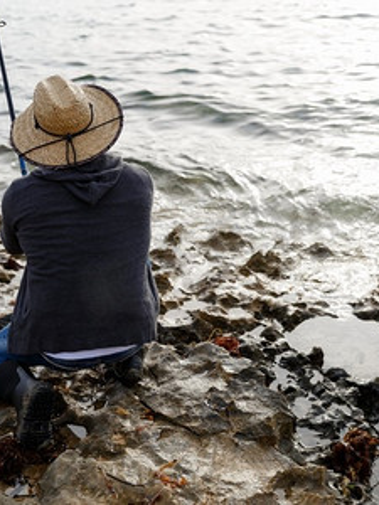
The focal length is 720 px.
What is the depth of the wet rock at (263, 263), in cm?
604.3
